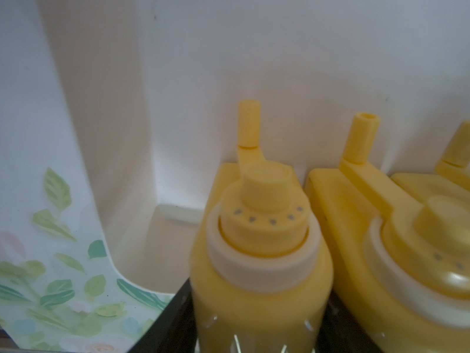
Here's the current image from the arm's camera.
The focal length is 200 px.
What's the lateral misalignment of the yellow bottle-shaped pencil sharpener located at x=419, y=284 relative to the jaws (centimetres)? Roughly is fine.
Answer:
5 cm to the right
